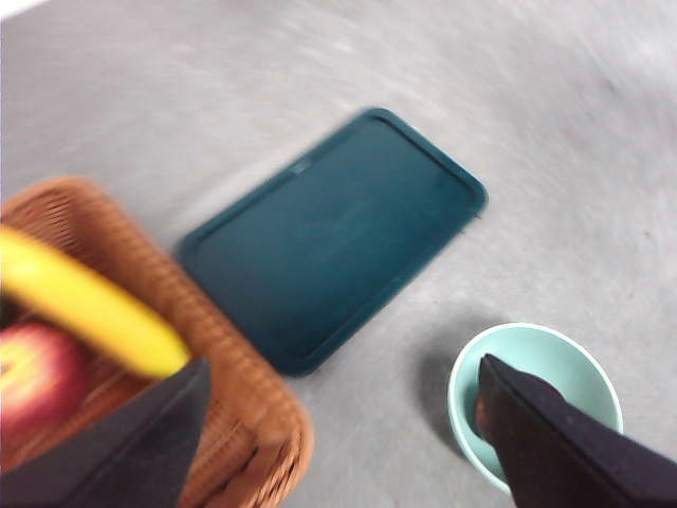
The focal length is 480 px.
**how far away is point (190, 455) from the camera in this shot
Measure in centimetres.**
11cm

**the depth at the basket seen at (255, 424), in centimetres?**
34cm

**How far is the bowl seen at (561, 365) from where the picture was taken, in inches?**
15in

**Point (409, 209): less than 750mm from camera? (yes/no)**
yes

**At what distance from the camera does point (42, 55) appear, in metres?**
0.51m

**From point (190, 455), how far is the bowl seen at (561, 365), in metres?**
0.33m

